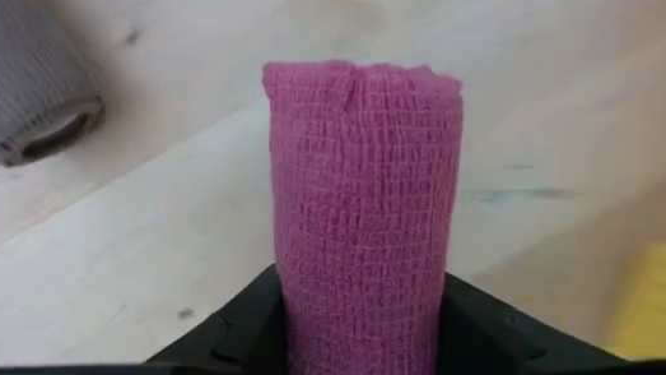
Tell me the distance from the viewpoint to pixel [567, 79]. (in mm) Reply in plain English.
141 mm or so.
Checking: how far is pixel [417, 121] from my camera right now? (in mm) Reply in plain English.
Its depth is about 73 mm.
Along the viewing direction, how far away is pixel [543, 180]? (in mm) Reply in plain English.
Estimated at 145 mm.
Compare pixel [61, 82] with pixel [311, 148]: which one is closer to the camera? Reply in plain English.
Should be pixel [311, 148].
Along the viewing direction, how far away is pixel [375, 218]? (in mm) Reply in plain English.
Somewhere near 74 mm.
Is pixel [394, 341] out past 60 mm from the camera?
Yes
